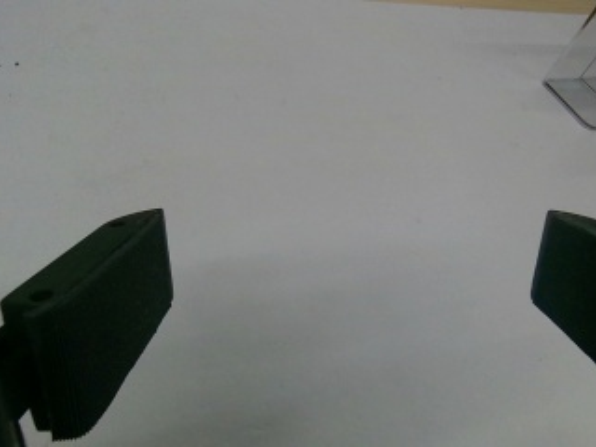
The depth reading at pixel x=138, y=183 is one hundred eighty-seven millimetres.
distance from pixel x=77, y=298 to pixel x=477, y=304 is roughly one hundred sixty-one millimetres
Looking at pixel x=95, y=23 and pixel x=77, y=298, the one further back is pixel x=95, y=23.
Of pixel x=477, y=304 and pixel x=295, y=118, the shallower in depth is pixel x=477, y=304.
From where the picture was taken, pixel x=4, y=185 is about one hundred seventy-six millimetres away.
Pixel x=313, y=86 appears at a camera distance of two hundred fifty-one millimetres.
